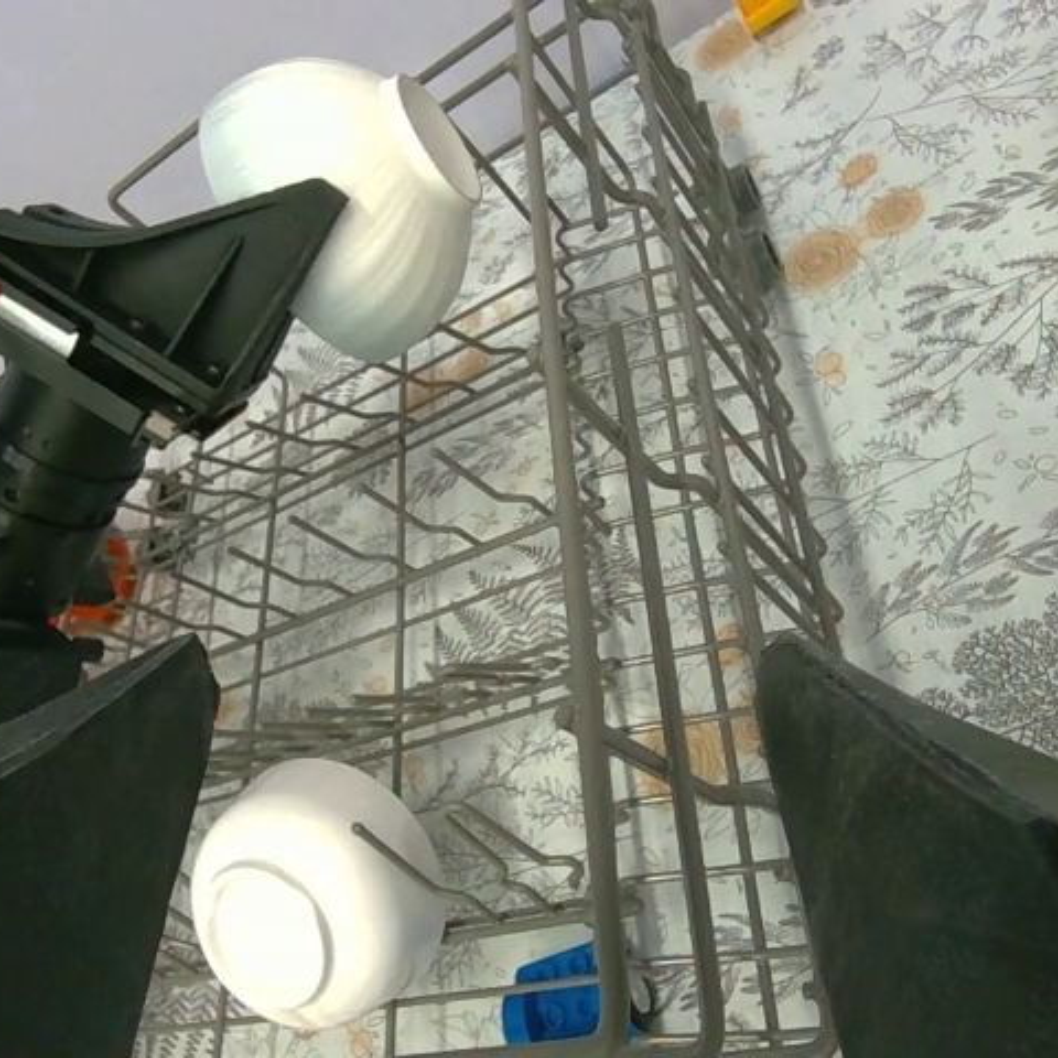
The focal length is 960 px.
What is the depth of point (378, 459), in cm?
63.1
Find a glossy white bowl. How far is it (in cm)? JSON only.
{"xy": [338, 122], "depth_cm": 32.0}
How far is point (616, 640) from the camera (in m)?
0.47
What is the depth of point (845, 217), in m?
0.49
